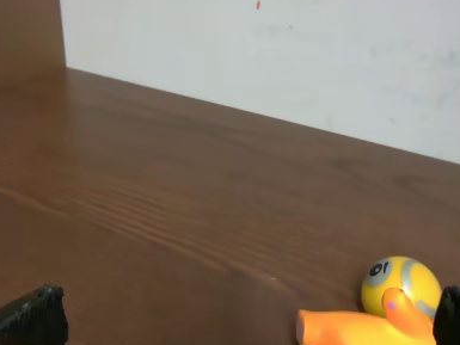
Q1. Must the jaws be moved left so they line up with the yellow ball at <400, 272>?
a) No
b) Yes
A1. a

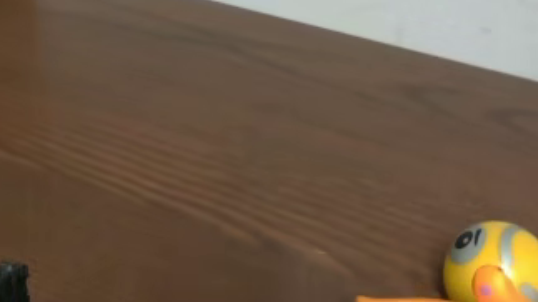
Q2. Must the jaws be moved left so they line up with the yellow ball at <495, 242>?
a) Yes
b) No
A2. b

